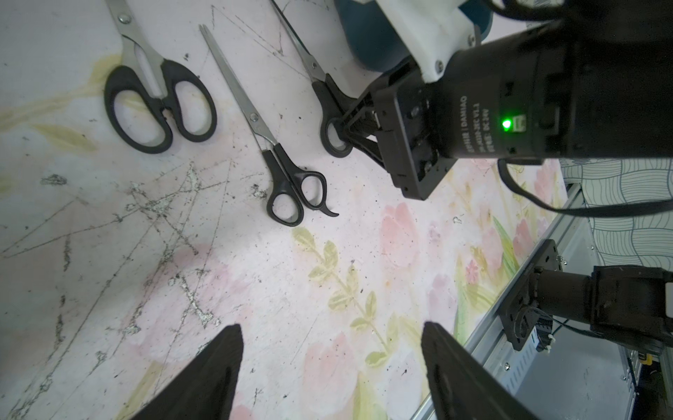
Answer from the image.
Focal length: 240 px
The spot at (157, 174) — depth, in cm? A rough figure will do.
The spot at (157, 174) sits about 15 centimetres away.
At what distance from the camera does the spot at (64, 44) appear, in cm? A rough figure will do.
The spot at (64, 44) sits about 13 centimetres away.
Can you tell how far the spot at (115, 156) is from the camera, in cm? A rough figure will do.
That's 14 centimetres.
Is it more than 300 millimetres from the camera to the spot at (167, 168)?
No.
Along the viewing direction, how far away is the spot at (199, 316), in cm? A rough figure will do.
Estimated at 16 centimetres.
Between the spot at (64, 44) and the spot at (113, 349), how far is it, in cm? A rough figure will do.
Close to 17 centimetres.
